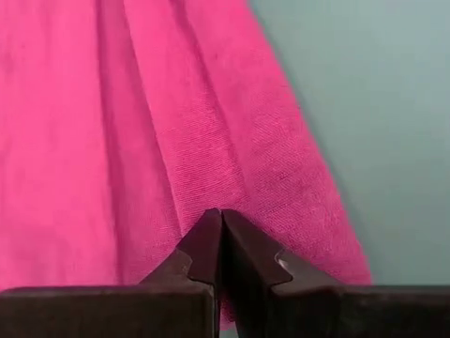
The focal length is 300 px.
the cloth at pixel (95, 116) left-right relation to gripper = left
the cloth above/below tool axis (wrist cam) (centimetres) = up: 2.9
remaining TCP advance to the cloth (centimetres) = 5.9
